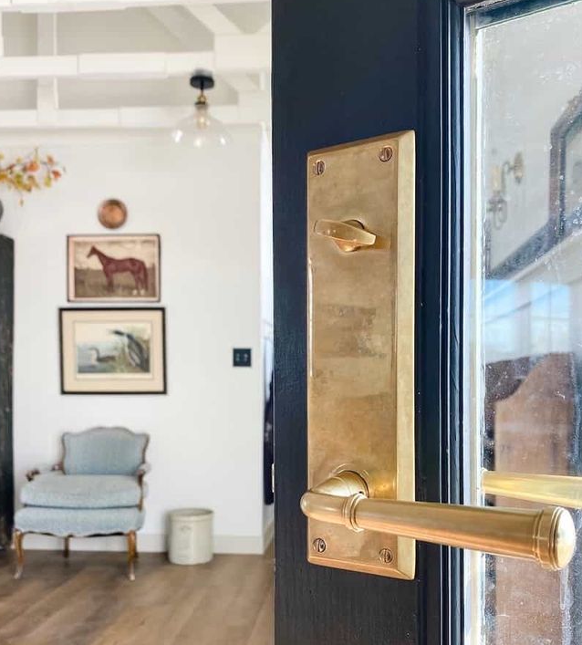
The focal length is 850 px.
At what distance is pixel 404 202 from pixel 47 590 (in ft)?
13.5

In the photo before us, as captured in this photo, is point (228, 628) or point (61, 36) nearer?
point (228, 628)

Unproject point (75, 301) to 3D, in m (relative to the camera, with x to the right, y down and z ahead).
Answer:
(-1.29, -0.13, 5.11)

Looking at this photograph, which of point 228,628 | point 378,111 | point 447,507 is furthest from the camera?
point 228,628

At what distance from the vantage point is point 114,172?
201 inches

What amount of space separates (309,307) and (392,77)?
0.17 m

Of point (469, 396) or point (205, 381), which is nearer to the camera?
point (469, 396)

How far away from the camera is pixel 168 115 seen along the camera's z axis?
4.79m

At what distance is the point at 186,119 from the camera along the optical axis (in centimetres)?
428

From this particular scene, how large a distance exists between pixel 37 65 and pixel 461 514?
400 cm

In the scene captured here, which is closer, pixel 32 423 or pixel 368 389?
pixel 368 389

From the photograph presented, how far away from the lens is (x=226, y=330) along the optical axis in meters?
5.04

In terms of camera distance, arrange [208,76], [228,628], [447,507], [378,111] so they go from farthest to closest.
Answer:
[208,76] → [228,628] → [378,111] → [447,507]

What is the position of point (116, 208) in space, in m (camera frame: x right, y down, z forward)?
(-1.04, -0.68, 5.08)

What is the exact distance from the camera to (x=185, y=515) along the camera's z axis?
483cm

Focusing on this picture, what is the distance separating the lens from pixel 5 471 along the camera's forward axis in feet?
16.5

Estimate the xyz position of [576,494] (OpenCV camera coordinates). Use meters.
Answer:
(0.18, 0.11, 0.53)

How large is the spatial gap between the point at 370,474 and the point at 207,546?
443cm

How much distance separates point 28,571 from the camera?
4.61m

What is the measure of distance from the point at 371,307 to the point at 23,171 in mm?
4926

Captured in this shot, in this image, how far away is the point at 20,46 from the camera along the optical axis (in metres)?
5.15

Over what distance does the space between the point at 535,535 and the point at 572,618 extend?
5.2 inches

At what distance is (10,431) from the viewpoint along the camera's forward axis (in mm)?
5135
